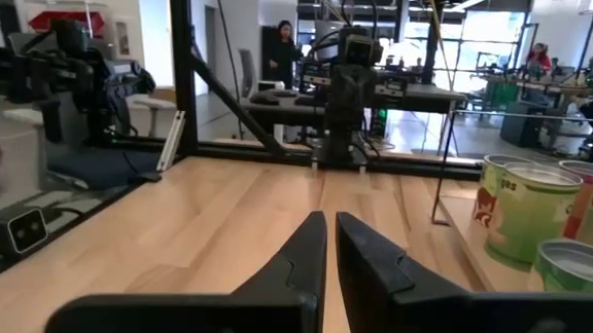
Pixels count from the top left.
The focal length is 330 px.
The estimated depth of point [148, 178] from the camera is 646 mm.
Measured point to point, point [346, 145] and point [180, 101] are 388 mm apart.
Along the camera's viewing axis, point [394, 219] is 529 mm out.
